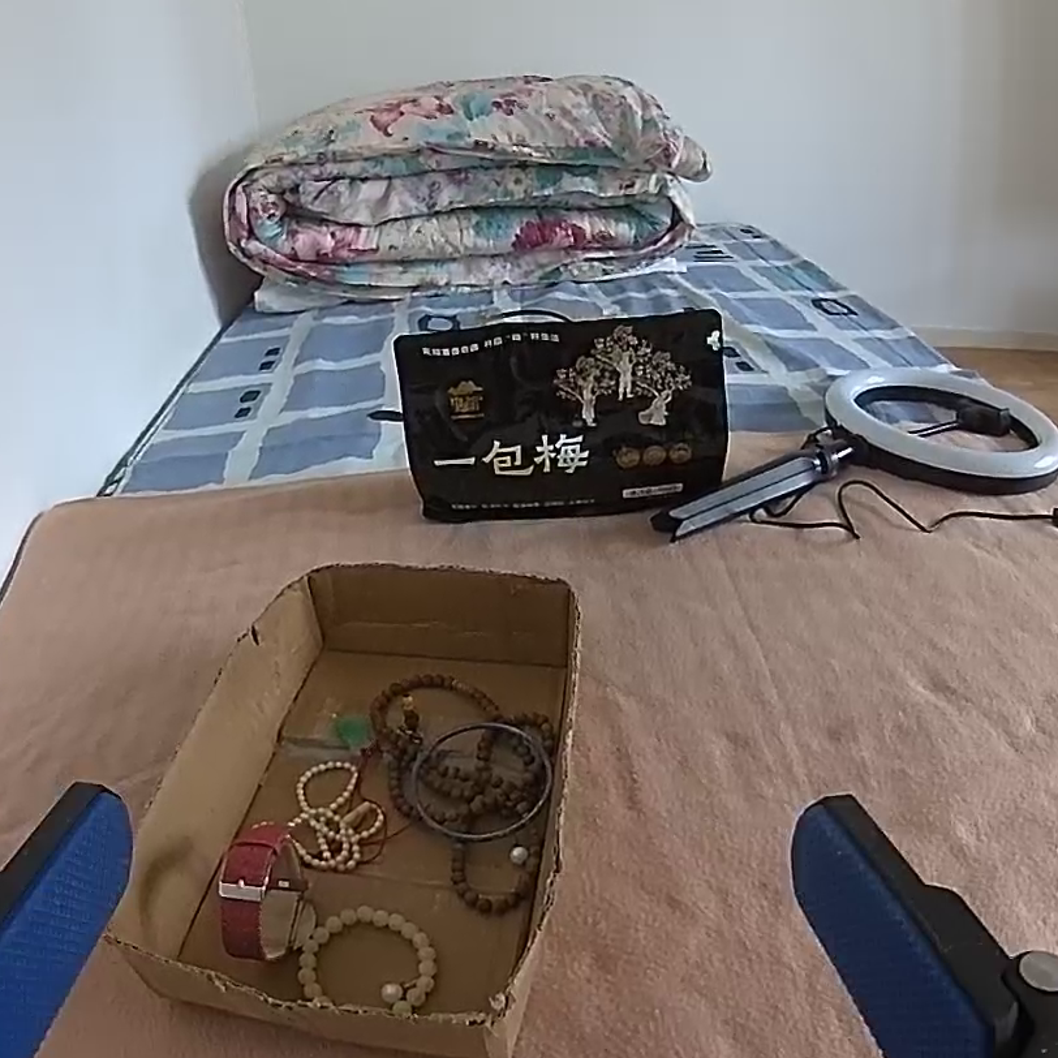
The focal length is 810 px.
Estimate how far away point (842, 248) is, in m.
1.61
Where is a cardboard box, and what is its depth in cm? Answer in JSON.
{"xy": [345, 631], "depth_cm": 48.9}
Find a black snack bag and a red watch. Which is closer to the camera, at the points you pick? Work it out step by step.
Black snack bag: at (527, 418), depth ≈ 57.1 cm
Red watch: at (258, 895), depth ≈ 29.1 cm
Depths: 29.1 < 57.1
Closer: red watch
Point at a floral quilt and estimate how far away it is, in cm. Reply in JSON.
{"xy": [512, 177], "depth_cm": 110.6}
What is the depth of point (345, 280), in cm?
116.8
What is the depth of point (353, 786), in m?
0.40
